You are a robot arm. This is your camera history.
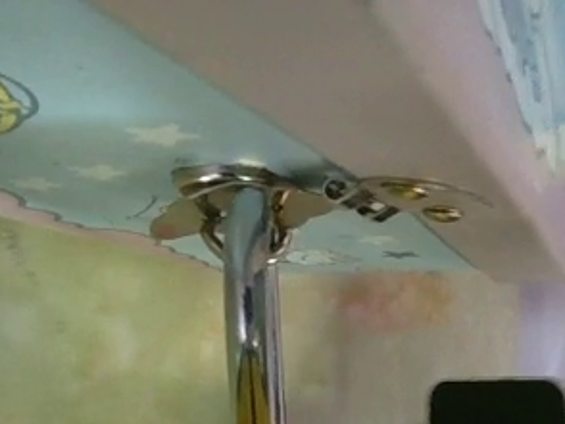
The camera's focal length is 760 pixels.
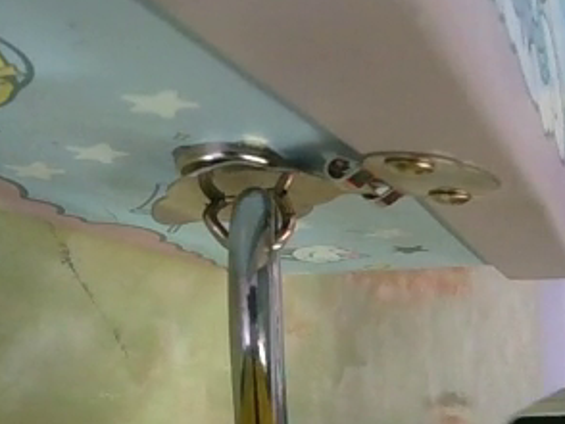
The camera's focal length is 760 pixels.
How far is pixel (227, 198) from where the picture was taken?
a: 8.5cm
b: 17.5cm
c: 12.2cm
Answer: a: 8.5cm
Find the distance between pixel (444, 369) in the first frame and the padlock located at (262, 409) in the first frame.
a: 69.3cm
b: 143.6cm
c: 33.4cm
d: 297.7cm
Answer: c: 33.4cm
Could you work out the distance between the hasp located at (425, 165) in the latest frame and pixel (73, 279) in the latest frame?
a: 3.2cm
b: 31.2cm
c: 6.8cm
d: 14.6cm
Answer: c: 6.8cm
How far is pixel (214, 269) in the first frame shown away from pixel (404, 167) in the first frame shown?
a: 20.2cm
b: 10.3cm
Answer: b: 10.3cm
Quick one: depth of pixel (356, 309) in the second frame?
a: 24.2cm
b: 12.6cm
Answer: a: 24.2cm
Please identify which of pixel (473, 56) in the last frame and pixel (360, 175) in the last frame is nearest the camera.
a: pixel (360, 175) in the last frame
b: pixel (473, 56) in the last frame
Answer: b: pixel (473, 56) in the last frame
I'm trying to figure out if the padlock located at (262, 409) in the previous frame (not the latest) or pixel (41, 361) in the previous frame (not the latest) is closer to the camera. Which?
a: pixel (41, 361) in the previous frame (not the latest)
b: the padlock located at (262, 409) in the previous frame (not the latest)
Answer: b: the padlock located at (262, 409) in the previous frame (not the latest)
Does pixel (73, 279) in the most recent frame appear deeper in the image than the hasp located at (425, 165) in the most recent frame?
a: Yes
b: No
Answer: a: Yes
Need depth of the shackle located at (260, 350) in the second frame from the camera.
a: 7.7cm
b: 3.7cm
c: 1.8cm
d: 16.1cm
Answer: a: 7.7cm
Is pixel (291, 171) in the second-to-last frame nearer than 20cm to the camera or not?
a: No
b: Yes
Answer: b: Yes
